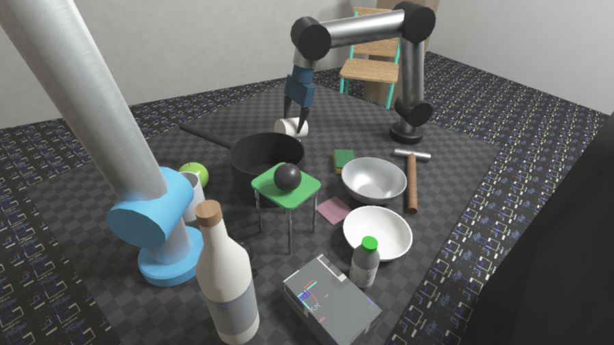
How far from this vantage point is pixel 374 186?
844 mm

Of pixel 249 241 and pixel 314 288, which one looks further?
pixel 249 241

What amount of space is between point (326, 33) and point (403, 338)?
3.855 ft

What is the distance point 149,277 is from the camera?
0.575 metres

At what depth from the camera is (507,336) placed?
66.4 cm

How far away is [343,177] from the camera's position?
800 millimetres

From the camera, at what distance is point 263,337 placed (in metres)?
0.523

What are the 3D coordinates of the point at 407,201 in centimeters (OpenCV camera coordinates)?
(26.9, 7.7, 78.1)

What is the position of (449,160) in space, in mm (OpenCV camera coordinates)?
(467, -41, 959)

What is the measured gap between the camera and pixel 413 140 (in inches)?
39.79

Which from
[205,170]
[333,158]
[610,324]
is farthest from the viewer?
[333,158]

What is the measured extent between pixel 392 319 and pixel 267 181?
1.182 feet

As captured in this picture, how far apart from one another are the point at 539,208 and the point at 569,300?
167.7cm

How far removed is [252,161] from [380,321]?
55.1cm

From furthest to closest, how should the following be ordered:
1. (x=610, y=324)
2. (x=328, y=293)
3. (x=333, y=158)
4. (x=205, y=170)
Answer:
(x=333, y=158) > (x=205, y=170) > (x=328, y=293) > (x=610, y=324)

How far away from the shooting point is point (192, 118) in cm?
258.8

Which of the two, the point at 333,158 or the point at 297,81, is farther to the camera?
the point at 333,158

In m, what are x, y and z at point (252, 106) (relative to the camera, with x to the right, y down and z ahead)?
(-0.231, -0.277, 1.230)

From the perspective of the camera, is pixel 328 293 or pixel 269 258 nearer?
pixel 328 293

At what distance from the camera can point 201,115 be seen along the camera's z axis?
8.632 ft

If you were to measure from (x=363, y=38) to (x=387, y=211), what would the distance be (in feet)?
1.511

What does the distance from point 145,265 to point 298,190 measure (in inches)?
13.50

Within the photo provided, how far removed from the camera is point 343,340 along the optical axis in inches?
18.25
